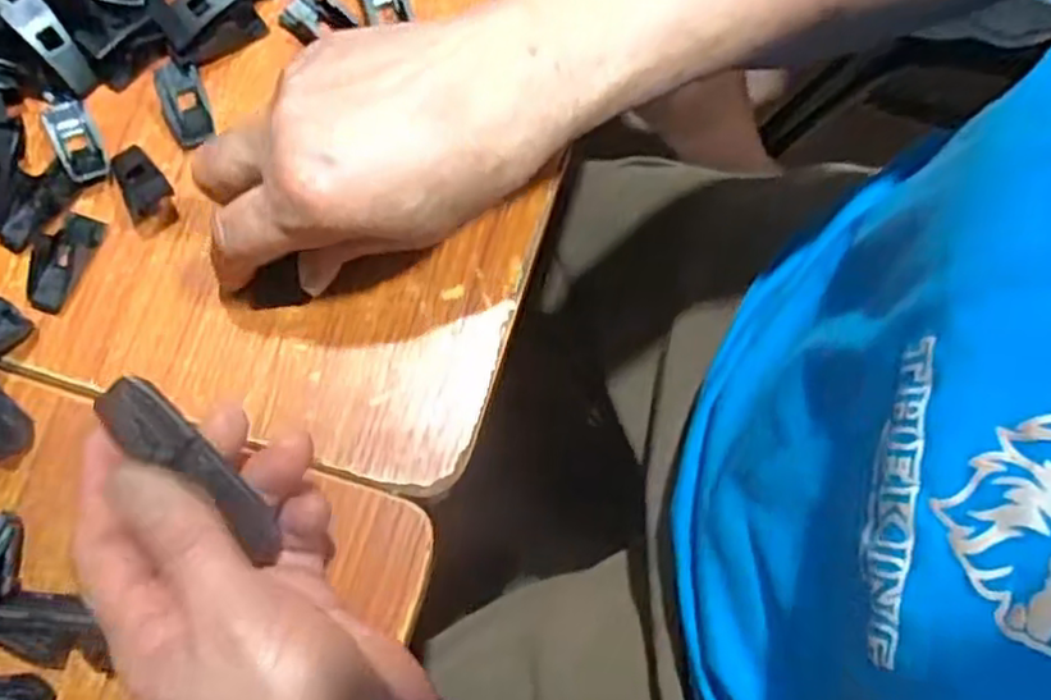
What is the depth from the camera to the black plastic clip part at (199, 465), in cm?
28.8
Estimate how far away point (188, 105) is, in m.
0.36
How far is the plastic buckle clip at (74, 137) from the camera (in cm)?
35.4
